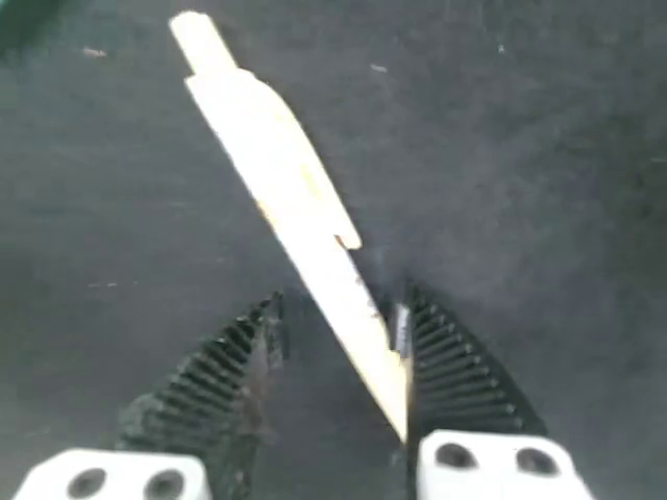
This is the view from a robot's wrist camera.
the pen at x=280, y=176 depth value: 114 mm
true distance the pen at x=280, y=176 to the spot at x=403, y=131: 31 mm
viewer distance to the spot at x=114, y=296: 130 mm
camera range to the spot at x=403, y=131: 109 mm
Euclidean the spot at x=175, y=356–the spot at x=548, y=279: 106 mm
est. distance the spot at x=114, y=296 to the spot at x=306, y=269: 54 mm
